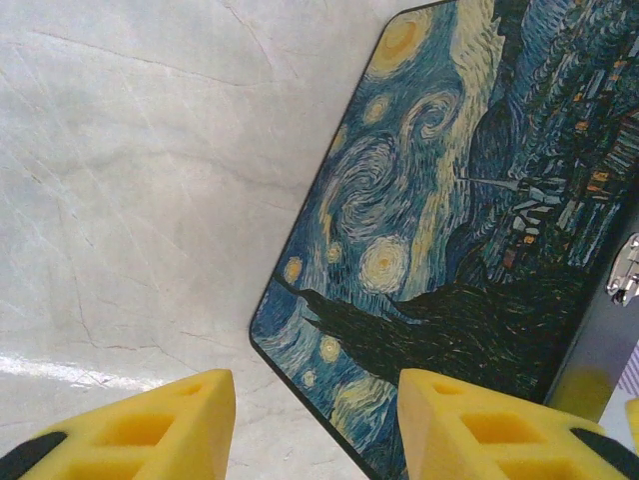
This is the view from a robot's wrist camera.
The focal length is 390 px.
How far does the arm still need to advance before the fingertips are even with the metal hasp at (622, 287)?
The metal hasp at (622, 287) lies ahead of the gripper tips, along the gripper axis, by 4.6 cm.
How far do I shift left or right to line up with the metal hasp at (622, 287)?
In the left-right direction, the metal hasp at (622, 287) is displaced from the claw by 10.7 cm to the right.
